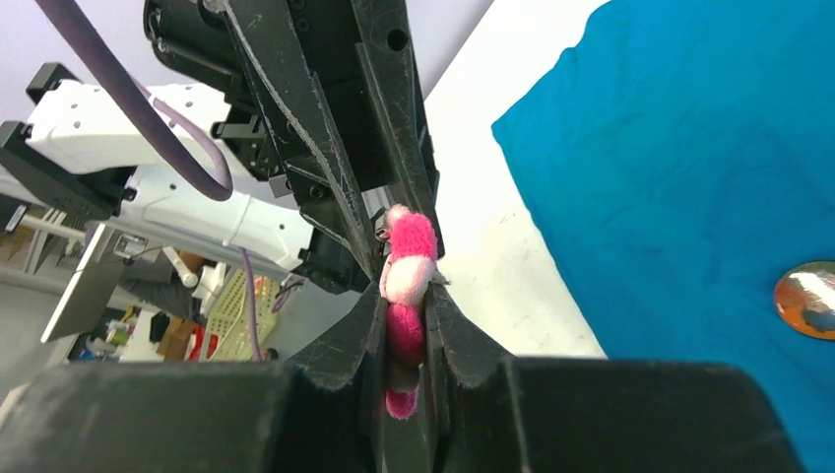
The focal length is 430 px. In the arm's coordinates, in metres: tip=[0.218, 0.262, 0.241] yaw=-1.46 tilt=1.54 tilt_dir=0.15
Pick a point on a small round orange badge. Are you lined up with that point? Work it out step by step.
Small round orange badge: at (804, 290)
Going straight down, the gripper lands at: (405, 288)
Error right in the image ≈ 0.078 m
Error up in the image ≈ 0.045 m
Image right, in the arm's axes = (cos(yaw), sin(yaw)) = (cos(-1.46), sin(-1.46)) = (0.111, -0.994)
Image up, in the arm's axes = (-sin(yaw), cos(yaw)) = (0.994, 0.111)
Move = error right · image right + error up · image up = 0.078 · (0.111, -0.994) + 0.045 · (0.994, 0.111) = (0.053, -0.073) m
Target = tip + move = (0.218, 0.262) + (0.053, -0.073) = (0.271, 0.189) m
Distance to move = √(0.053² + (-0.073)²) = 0.090 m
Lined up (within 0.02 m)? 0.090 ≥ 0.02, so no
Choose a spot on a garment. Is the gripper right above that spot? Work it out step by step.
Garment: at (665, 138)
Going straight down, the gripper lands at: (405, 288)
Error right in the image ≈ 0.052 m
Error up in the image ≈ 0.199 m
Image right, in the arm's axes = (cos(yaw), sin(yaw)) = (cos(-1.46), sin(-1.46)) = (0.111, -0.994)
Image up, in the arm's axes = (-sin(yaw), cos(yaw)) = (0.994, 0.111)
Move = error right · image right + error up · image up = 0.052 · (0.111, -0.994) + 0.199 · (0.994, 0.111) = (0.204, -0.030) m
Target = tip + move = (0.218, 0.262) + (0.204, -0.030) = (0.422, 0.232) m
Distance to move = √(0.204² + (-0.030)²) = 0.206 m
Lined up (within 0.02 m)? 0.206 ≥ 0.02, so no
